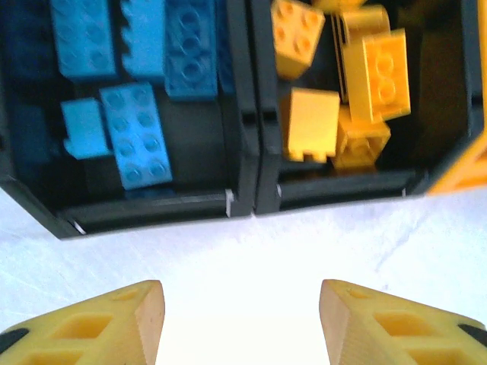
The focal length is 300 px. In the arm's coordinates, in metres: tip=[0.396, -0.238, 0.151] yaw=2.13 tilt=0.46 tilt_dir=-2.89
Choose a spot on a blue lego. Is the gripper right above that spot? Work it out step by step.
Blue lego: pixel (81, 23)
Spot straight below the gripper: (214, 228)
Offset right in the image ≈ -0.082 m
Offset up in the image ≈ 0.135 m
Image right, in the arm's axes = (cos(yaw), sin(yaw)) = (cos(2.13), sin(2.13)) = (-0.531, 0.848)
Image up, in the arm's axes = (-sin(yaw), cos(yaw)) = (-0.848, -0.531)
Move = offset right × image right + offset up × image up = -0.082 × (-0.531, 0.848) + 0.135 × (-0.848, -0.531) = (-0.071, -0.141) m
Goal = tip + move = (0.396, -0.238) + (-0.071, -0.141) = (0.325, -0.379) m
Length of the move = √((-0.071)² + (-0.141)²) = 0.158 m
Lined up (within 0.02 m)? 0.158 ≥ 0.02, so no
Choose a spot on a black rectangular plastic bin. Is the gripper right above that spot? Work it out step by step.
Black rectangular plastic bin: pixel (77, 198)
Spot straight below the gripper: (214, 228)
Offset right in the image ≈ -0.089 m
Offset up in the image ≈ 0.026 m
Image right, in the arm's axes = (cos(yaw), sin(yaw)) = (cos(2.13), sin(2.13)) = (-0.531, 0.848)
Image up, in the arm's axes = (-sin(yaw), cos(yaw)) = (-0.848, -0.531)
Move = offset right × image right + offset up × image up = -0.089 × (-0.531, 0.848) + 0.026 × (-0.848, -0.531) = (0.025, -0.089) m
Goal = tip + move = (0.396, -0.238) + (0.025, -0.089) = (0.421, -0.327) m
Length of the move = √(0.025² + (-0.089)²) = 0.092 m
Lined up (within 0.02 m)? 0.092 ≥ 0.02, so no
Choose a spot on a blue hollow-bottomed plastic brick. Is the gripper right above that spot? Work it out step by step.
Blue hollow-bottomed plastic brick: pixel (144, 34)
Spot straight below the gripper: (214, 228)
Offset right in the image ≈ -0.042 m
Offset up in the image ≈ 0.123 m
Image right, in the arm's axes = (cos(yaw), sin(yaw)) = (cos(2.13), sin(2.13)) = (-0.531, 0.848)
Image up, in the arm's axes = (-sin(yaw), cos(yaw)) = (-0.848, -0.531)
Move = offset right × image right + offset up × image up = -0.042 × (-0.531, 0.848) + 0.123 × (-0.848, -0.531) = (-0.082, -0.101) m
Goal = tip + move = (0.396, -0.238) + (-0.082, -0.101) = (0.314, -0.339) m
Length of the move = √((-0.082)² + (-0.101)²) = 0.130 m
Lined up (within 0.02 m)? 0.130 ≥ 0.02, so no
